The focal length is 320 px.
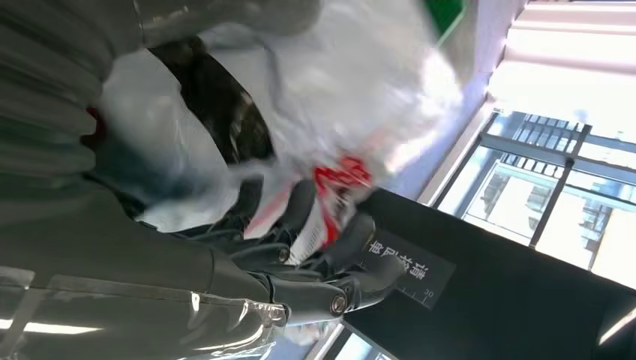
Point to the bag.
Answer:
(331, 98)

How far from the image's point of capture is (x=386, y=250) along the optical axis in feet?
1.018
